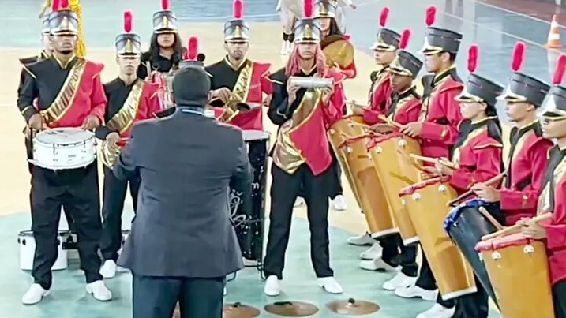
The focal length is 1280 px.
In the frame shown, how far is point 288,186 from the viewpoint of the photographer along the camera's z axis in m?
10.2

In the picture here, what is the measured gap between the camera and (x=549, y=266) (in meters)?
7.56

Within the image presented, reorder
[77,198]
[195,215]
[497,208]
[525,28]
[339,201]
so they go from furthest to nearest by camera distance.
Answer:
[525,28] → [339,201] → [77,198] → [497,208] → [195,215]

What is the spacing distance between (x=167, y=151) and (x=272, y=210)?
3.49m

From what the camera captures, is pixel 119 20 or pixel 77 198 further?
pixel 119 20

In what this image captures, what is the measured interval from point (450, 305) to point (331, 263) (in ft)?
5.96

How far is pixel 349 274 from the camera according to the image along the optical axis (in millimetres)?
11228

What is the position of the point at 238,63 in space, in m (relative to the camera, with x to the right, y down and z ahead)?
(-0.37, -0.81, 10.85)

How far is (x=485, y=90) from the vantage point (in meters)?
8.86

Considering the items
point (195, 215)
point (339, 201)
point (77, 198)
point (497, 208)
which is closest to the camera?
point (195, 215)

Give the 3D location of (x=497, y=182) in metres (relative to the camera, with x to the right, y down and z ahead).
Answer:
(1.43, 0.16, 8.64)

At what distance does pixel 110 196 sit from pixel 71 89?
1.07 m

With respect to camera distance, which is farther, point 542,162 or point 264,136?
point 264,136

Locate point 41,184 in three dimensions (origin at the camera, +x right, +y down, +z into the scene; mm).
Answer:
(-1904, 199, 10035)

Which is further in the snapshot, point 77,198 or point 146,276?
point 77,198

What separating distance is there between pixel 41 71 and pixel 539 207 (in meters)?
4.32

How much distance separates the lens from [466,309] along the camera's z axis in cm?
926

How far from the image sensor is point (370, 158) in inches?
406

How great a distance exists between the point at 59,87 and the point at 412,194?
3.01 metres

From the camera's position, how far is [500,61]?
2236cm

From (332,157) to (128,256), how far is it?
3701mm

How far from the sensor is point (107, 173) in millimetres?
10685

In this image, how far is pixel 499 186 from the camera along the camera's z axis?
343 inches
